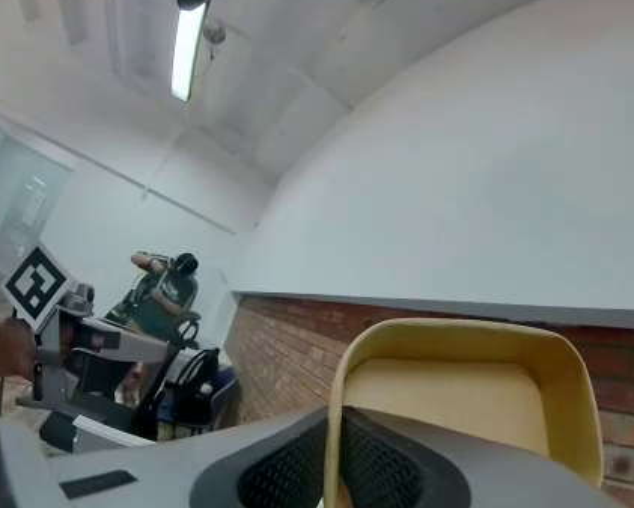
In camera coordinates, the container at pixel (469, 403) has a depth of 0.4 feet.
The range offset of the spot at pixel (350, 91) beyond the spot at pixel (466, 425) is 5.4 feet.
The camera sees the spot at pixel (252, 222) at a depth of 10.1 feet.
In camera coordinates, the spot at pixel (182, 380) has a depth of 4.5 feet.
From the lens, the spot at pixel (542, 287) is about 0.9 feet away.
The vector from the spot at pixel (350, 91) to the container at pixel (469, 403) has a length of 7.2 feet.
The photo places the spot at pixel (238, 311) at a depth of 8.3 feet.
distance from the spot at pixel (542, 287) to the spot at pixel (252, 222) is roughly 10.2 feet
